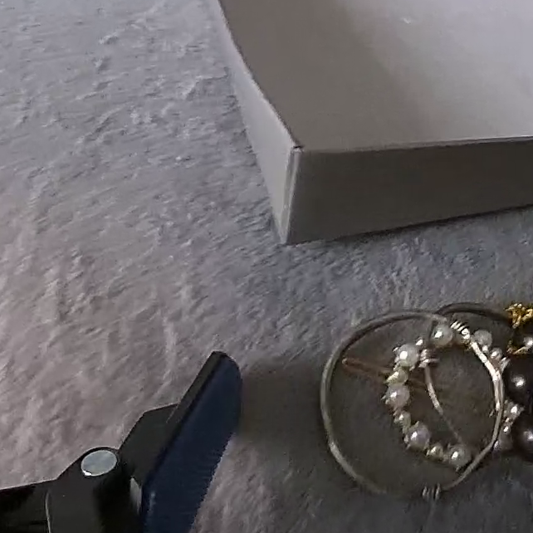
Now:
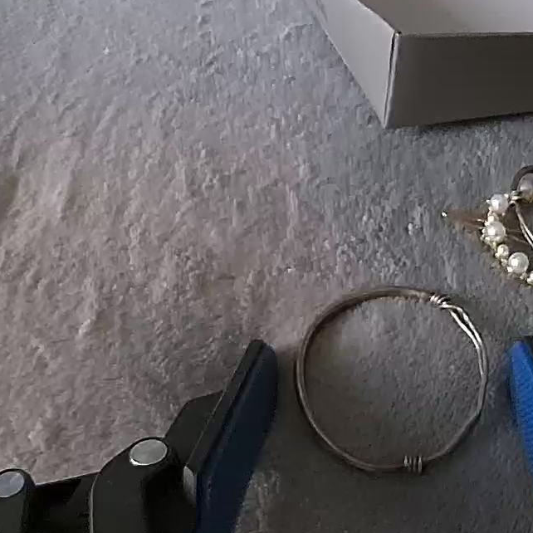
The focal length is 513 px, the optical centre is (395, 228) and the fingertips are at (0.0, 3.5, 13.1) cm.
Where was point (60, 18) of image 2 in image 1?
out of view
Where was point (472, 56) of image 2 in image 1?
[387, 168]
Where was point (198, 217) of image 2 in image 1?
[66, 349]
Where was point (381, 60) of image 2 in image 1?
[280, 169]
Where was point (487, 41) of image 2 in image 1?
[405, 153]
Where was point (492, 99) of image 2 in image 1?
[413, 207]
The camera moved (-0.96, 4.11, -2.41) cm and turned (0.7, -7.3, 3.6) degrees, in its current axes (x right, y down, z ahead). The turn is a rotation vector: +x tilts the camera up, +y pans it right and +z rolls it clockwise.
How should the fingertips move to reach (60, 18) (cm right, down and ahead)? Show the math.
Same point in image 1: out of view, so can't triangulate
Depth by eye ≈ 21.3 cm
Right of the camera ≈ -17.8 cm
Down from the camera ≈ -11.1 cm
Offset = (right, down, depth) − fingertips = (-17.8, -11.1, 21.3) − (0.0, 3.5, 13.1) = (-17.8, -14.6, 8.2) cm
Between the fingers? no
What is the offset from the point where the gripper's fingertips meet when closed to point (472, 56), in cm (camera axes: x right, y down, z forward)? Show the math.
Same point in image 1: (387, 168)
Lens distortion: too large to triangulate
Depth by eye ≈ 15.8 cm
Right of the camera ≈ 2.5 cm
Down from the camera ≈ -5.6 cm
Offset = (right, down, depth) − fingertips = (2.5, -5.6, 15.8) − (0.0, 3.5, 13.1) = (2.5, -9.1, 2.7) cm
Between the fingers? no
